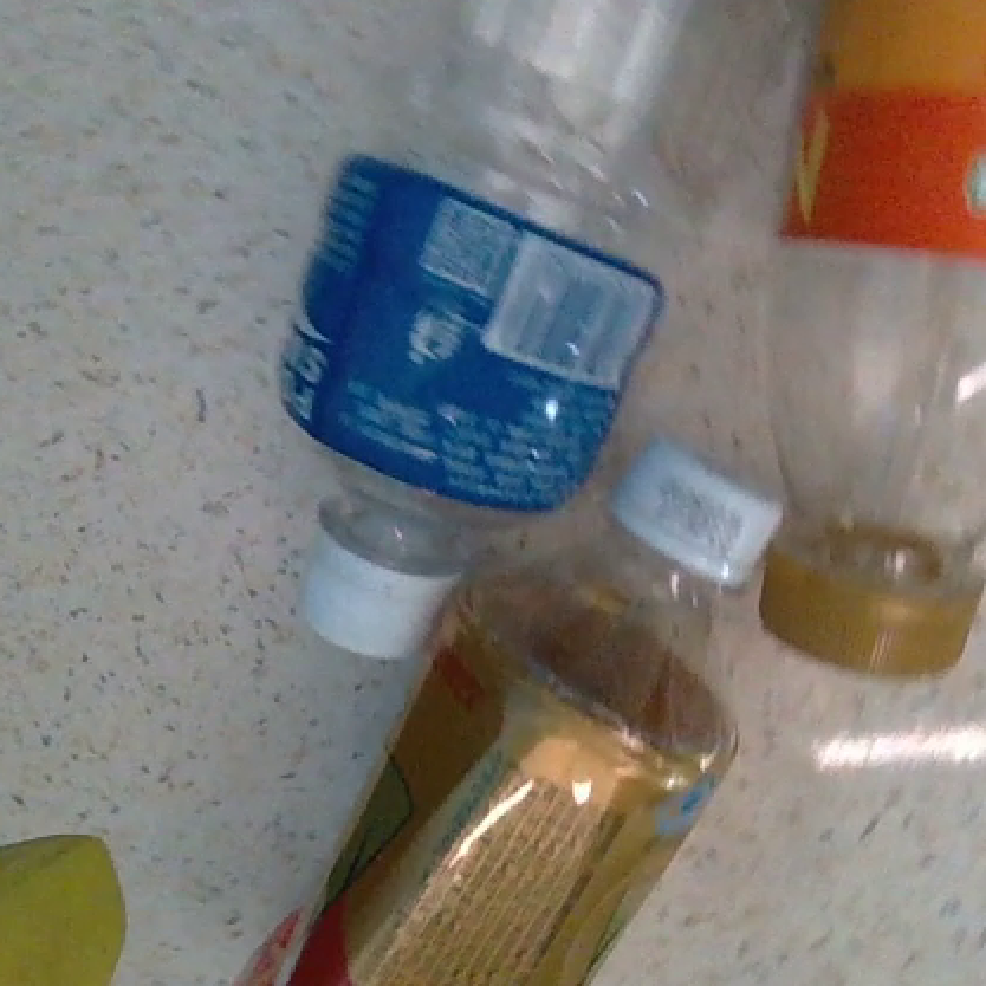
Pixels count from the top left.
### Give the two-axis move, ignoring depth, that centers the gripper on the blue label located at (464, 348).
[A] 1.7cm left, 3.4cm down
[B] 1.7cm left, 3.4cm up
B

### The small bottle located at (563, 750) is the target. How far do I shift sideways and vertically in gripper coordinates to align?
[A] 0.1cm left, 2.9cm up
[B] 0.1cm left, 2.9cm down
B

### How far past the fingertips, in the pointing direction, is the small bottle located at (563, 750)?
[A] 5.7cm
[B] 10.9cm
A

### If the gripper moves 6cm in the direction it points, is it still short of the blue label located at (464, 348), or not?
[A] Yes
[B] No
A

